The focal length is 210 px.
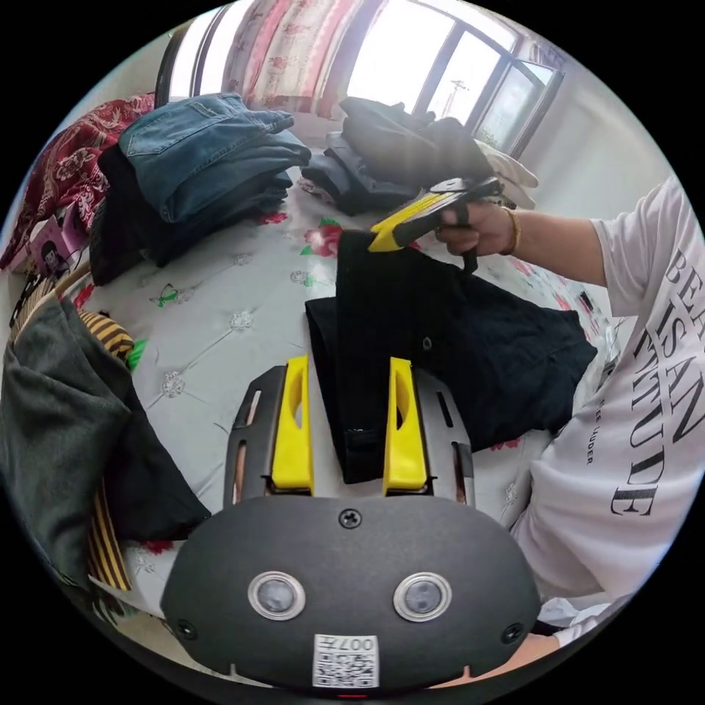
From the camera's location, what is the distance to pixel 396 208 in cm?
46.8

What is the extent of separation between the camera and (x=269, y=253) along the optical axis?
31.4 centimetres

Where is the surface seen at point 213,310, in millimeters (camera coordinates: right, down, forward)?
(-194, -66, 240)

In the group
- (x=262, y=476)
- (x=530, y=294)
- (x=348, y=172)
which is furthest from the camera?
(x=530, y=294)

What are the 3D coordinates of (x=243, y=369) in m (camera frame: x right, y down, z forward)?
(-0.128, 0.012, 0.218)

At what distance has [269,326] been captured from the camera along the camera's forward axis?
0.251m

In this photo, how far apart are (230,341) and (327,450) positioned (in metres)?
0.172

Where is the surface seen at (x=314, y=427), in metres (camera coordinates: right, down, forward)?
(-0.042, 0.072, 0.210)

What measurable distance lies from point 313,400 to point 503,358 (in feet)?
1.021

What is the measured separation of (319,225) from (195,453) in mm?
453

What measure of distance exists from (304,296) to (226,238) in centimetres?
22.3

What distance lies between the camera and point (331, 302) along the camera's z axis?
27.3cm

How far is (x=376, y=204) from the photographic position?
42.7 centimetres

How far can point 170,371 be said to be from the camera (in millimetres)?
189

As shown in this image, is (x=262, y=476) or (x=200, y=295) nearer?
(x=262, y=476)

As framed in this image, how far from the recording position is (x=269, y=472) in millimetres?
62

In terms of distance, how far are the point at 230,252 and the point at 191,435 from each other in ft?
0.983

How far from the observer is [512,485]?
21.6cm

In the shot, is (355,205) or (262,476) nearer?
(262,476)

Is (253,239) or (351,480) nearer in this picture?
(351,480)

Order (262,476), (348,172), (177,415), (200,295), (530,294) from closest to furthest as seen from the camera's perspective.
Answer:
(262,476), (177,415), (200,295), (348,172), (530,294)

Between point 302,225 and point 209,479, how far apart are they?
462 millimetres

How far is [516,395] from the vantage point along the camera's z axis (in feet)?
0.843
